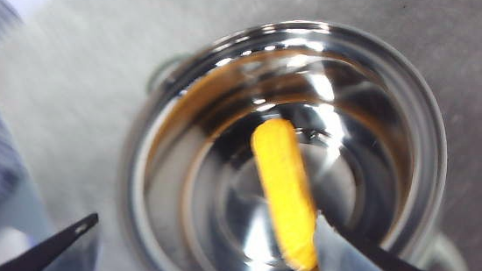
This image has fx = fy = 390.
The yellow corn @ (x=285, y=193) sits three hundred twenty-six millimetres from the camera.
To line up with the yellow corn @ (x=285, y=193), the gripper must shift right.
